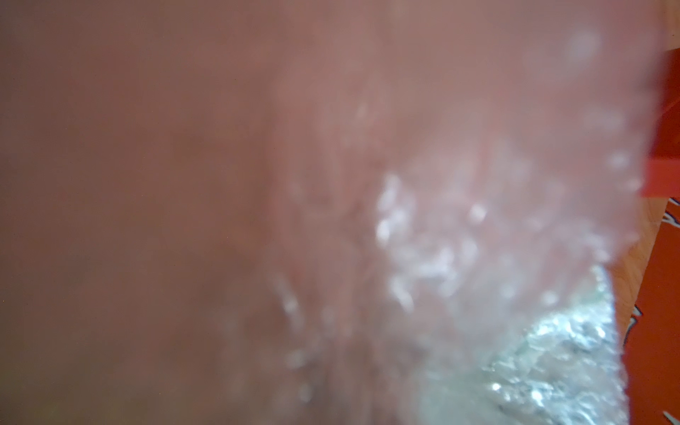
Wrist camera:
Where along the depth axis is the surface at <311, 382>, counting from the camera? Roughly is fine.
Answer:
4 inches
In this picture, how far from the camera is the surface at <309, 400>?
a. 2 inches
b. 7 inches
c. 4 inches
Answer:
c
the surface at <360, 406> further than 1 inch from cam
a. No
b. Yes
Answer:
b
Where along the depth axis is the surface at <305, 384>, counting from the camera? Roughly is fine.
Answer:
3 inches
